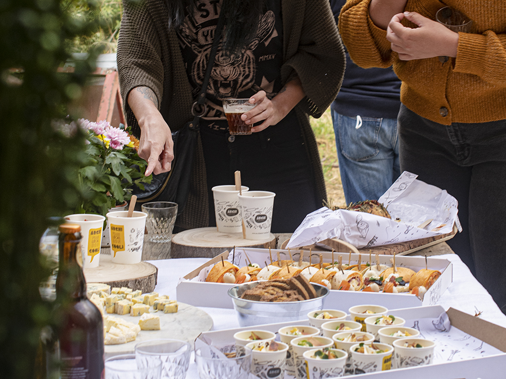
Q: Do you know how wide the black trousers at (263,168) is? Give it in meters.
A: 0.32 m.
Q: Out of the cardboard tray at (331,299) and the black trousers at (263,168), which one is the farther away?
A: The black trousers.
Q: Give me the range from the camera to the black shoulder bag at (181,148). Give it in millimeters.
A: 2027 mm.
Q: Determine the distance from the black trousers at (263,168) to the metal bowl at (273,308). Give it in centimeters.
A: 66 cm.
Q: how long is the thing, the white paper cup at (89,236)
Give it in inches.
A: 4 in.
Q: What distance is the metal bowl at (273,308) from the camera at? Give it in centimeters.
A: 143 cm.
